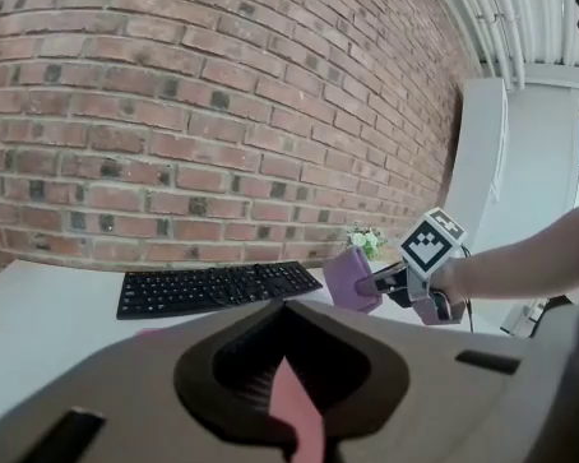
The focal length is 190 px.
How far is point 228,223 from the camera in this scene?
0.452 meters

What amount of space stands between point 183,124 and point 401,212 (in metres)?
0.948

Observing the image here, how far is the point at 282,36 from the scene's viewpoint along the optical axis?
32.3 centimetres

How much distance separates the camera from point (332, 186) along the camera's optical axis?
1.891ft

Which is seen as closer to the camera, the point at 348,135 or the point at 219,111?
the point at 219,111

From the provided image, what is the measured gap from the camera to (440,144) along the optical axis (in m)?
0.899

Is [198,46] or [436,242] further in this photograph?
[198,46]

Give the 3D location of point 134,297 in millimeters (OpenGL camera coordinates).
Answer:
(-276, -127, -284)

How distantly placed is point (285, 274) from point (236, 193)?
0.787ft

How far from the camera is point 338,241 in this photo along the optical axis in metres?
0.686

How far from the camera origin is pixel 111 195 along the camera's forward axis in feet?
0.971

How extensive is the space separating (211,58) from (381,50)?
60.5 centimetres

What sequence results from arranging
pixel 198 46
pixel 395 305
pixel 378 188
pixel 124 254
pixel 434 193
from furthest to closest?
pixel 434 193, pixel 378 188, pixel 395 305, pixel 124 254, pixel 198 46

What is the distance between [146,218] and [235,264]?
0.249 m

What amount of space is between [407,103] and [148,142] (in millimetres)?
917

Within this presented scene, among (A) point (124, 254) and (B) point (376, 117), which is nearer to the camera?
(A) point (124, 254)

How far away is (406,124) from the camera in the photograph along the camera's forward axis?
664 mm

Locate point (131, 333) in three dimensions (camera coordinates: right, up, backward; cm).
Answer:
(-24.5, -16.9, -23.7)

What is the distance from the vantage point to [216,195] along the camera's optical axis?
0.412m

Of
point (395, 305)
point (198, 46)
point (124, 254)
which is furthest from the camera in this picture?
point (395, 305)

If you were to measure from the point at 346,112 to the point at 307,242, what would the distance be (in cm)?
42.1

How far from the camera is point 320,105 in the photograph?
0.448 metres

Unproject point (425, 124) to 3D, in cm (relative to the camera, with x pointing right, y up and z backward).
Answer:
(68.0, 51.1, -74.5)
